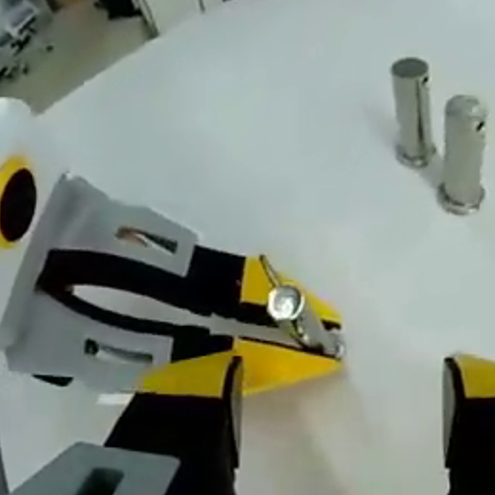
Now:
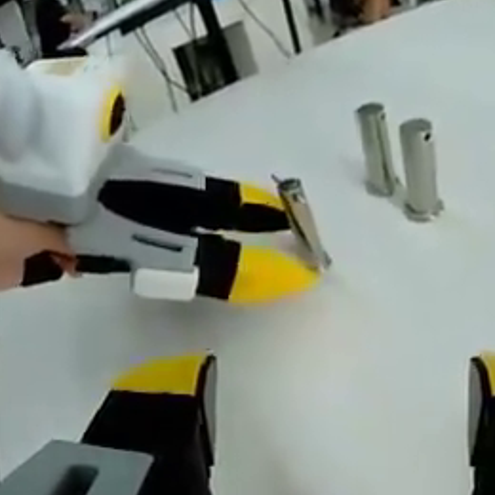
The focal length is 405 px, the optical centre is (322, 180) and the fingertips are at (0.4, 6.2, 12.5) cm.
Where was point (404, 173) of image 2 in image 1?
[444, 149]
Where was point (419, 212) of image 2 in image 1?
[456, 203]
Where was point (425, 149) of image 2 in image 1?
[475, 138]
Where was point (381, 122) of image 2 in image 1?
[423, 86]
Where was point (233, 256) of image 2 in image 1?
[237, 265]
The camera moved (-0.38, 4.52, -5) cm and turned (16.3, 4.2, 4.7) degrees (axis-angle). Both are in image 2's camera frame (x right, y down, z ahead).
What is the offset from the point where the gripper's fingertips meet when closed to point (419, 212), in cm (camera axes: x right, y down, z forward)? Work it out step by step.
In image 1: (456, 203)
Lens distortion: small
With the camera's turn undone = (456, 203) rotated by (-16.3, -4.2, -4.7) degrees = (436, 311)
Parallax in y = 311 − 212 = 99 px
Pixels from centre = 311 − 180 = 131 px
Depth = (focal length × move down − pixels from centre × move ahead) / parallax = (405 × 4.52 − 131 × (-5)) / 99 = (1830.6 − (-655)) / 99 = 2485.6 / 99 = 25.1 cm
Right of the camera ≈ 6.2 cm
Down from the camera ≈ 2.0 cm
Offset = (right, down, depth) − fingertips = (6.2, 2.0, 25.1) − (0.4, 6.2, 12.5) = (5.8, -4.2, 12.6) cm
Would the fingertips close on that exact spot? no
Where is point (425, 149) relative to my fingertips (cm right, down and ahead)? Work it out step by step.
In image 1: (475, 138)
Lens distortion: small
With the camera's turn undone = (475, 138) rotated by (-16.3, -4.2, -4.7) degrees = (444, 243)
Parallax in y = 243 − 149 = 94 px
Pixels from centre = 243 − 180 = 63 px
Depth = (focal length × move down − pixels from centre × move ahead) / parallax = (405 × 4.52 − 63 × (-5)) / 94 = (1830.6 − (-315)) / 94 = 2145.6 / 94 = 22.8 cm
Right of the camera = (x − centre x) × depth / focal length = (425 − 322) × 22.8 / 405 = 5.8 cm
Down from the camera = (y − centre y) × depth / focal length = (149 − 180) × 22.8 / 405 = -1.7 cm
Offset = (right, down, depth) − fingertips = (5.8, -1.7, 22.8) − (0.4, 6.2, 12.5) = (5.4, -7.9, 10.3) cm
Would the fingertips close on that exact spot? no
